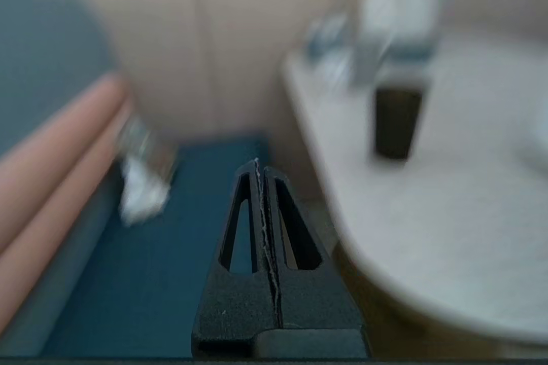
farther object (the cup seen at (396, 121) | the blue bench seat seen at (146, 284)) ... blue bench seat
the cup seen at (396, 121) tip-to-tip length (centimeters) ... 11.0
